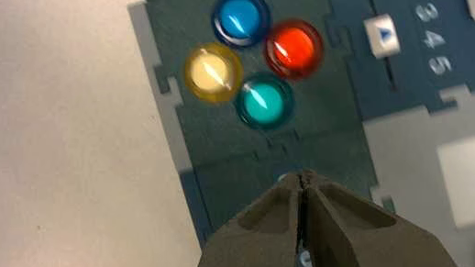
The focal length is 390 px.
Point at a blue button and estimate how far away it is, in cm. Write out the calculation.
Location: (238, 14)
Opposite edges: (219, 17), (260, 17)
Size in pixels = 260 - 219 = 41 px
Actual size: about 2.2 cm
Distance from the camera = focal length * actual size / size in pixels = 390 * 2.2 / 41 = 20.9 cm
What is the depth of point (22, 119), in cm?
31.4
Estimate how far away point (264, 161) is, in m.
0.223
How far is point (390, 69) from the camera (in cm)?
21.5
